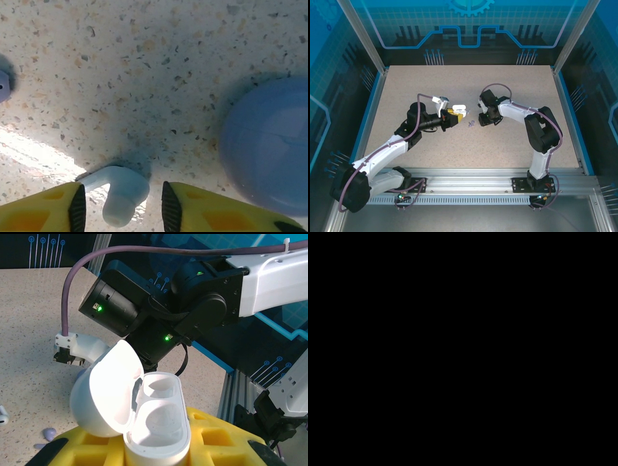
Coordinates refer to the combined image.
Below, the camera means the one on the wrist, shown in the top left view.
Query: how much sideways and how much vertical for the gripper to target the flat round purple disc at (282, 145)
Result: right 5.1 cm, up 2.2 cm
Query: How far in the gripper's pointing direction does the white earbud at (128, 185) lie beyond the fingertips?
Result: 1.0 cm
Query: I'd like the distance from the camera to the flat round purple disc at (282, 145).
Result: 8.3 cm
